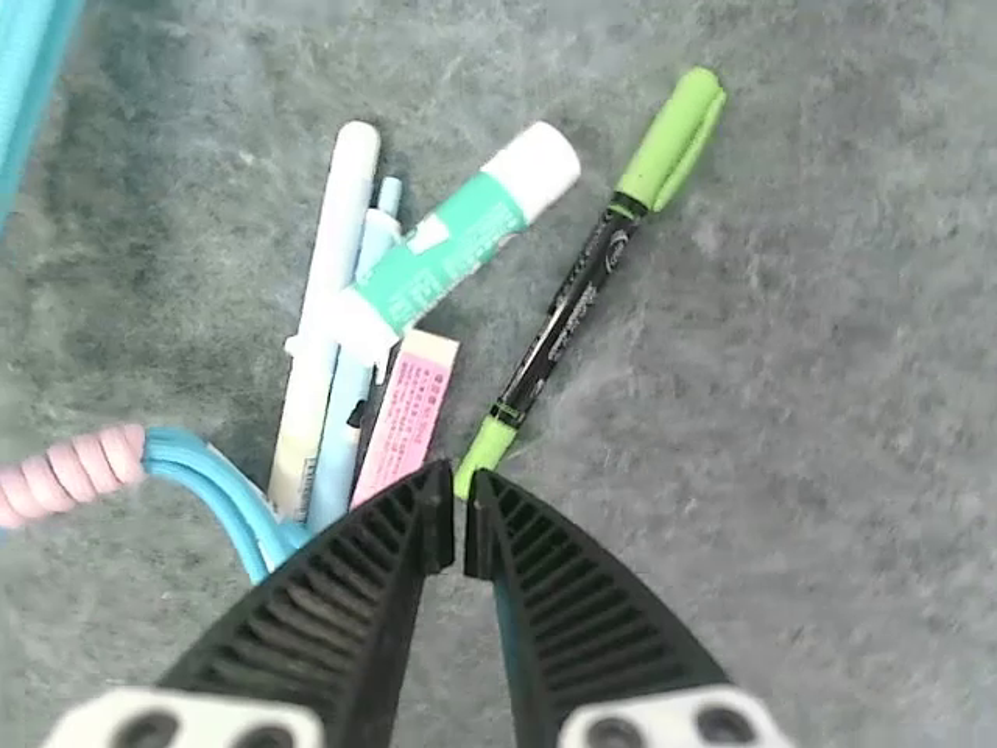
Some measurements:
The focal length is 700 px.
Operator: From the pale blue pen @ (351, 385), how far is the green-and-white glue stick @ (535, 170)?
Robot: Roughly 3.2 inches in a straight line.
